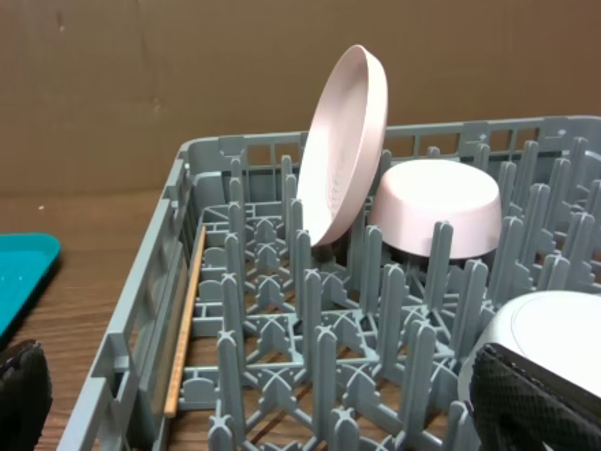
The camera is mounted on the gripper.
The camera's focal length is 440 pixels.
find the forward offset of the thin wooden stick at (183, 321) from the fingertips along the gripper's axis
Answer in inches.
8.1 in
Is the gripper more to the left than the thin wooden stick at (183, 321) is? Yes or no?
No
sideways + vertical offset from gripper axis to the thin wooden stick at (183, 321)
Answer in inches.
Left by 2.4 in, then down by 6.2 in
